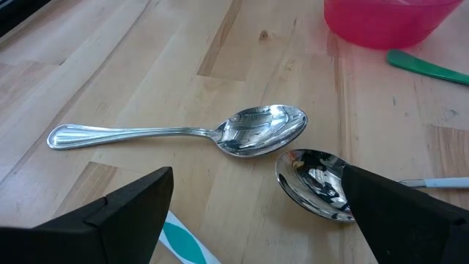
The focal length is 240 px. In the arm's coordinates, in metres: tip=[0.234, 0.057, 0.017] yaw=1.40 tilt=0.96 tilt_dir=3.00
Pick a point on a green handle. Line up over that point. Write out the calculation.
Green handle: pixel (401, 59)
Spot straight below the gripper: (256, 204)
Gap right in the picture ≈ 0.133 m
Gap up in the picture ≈ 0.124 m
Picture right, in the arm's axes = (cos(yaw), sin(yaw)) = (cos(1.40), sin(1.40)) = (0.170, 0.985)
Picture up, in the arm's axes = (-sin(yaw), cos(yaw)) = (-0.985, 0.170)
Move = gap right × picture right + gap up × picture up = 0.133 × (0.170, 0.985) + 0.124 × (-0.985, 0.170) = (-0.100, 0.152) m
New position = tip + move = (0.234, 0.057) + (-0.100, 0.152) = (0.134, 0.209) m
Length of the move = √((-0.100)² + 0.152²) = 0.182 m
Already lined up (within 0.02 m)? 0.182 ≥ 0.02, so no
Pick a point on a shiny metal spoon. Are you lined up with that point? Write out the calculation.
Shiny metal spoon: pixel (261, 128)
Spot straight below the gripper: (256, 204)
Gap right in the picture ≈ 0.005 m
Gap up in the picture ≈ 0.043 m
Picture right, in the arm's axes = (cos(yaw), sin(yaw)) = (cos(1.40), sin(1.40)) = (0.170, 0.985)
Picture up, in the arm's axes = (-sin(yaw), cos(yaw)) = (-0.985, 0.170)
Move = gap right × picture right + gap up × picture up = 0.005 × (0.170, 0.985) + 0.043 × (-0.985, 0.170) = (-0.042, 0.012) m
New position = tip + move = (0.234, 0.057) + (-0.042, 0.012) = (0.192, 0.069) m
Length of the move = √((-0.042)² + 0.012²) = 0.044 m
Lined up (within 0.02 m)? 0.044 ≥ 0.02, so no
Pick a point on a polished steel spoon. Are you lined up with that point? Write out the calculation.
Polished steel spoon: pixel (308, 168)
Spot straight below the gripper: (256, 204)
Gap right in the picture ≈ 0.030 m
Gap up in the picture ≈ 0.014 m
Picture right, in the arm's axes = (cos(yaw), sin(yaw)) = (cos(1.40), sin(1.40)) = (0.170, 0.985)
Picture up, in the arm's axes = (-sin(yaw), cos(yaw)) = (-0.985, 0.170)
Move = gap right × picture right + gap up × picture up = 0.030 × (0.170, 0.985) + 0.014 × (-0.985, 0.170) = (-0.009, 0.032) m
New position = tip + move = (0.234, 0.057) + (-0.009, 0.032) = (0.225, 0.089) m
Length of the move = √((-0.009)² + 0.032²) = 0.033 m
Lined up (within 0.02 m)? 0.033 ≥ 0.02, so no
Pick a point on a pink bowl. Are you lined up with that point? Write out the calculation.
Pink bowl: pixel (379, 24)
Spot straight below the gripper: (256, 204)
Gap right in the picture ≈ 0.110 m
Gap up in the picture ≈ 0.140 m
Picture right, in the arm's axes = (cos(yaw), sin(yaw)) = (cos(1.40), sin(1.40)) = (0.170, 0.985)
Picture up, in the arm's axes = (-sin(yaw), cos(yaw)) = (-0.985, 0.170)
Move = gap right × picture right + gap up × picture up = 0.110 × (0.170, 0.985) + 0.140 × (-0.985, 0.170) = (-0.119, 0.132) m
New position = tip + move = (0.234, 0.057) + (-0.119, 0.132) = (0.115, 0.189) m
Length of the move = √((-0.119)² + 0.132²) = 0.178 m
Lined up (within 0.02 m)? 0.178 ≥ 0.02, so no
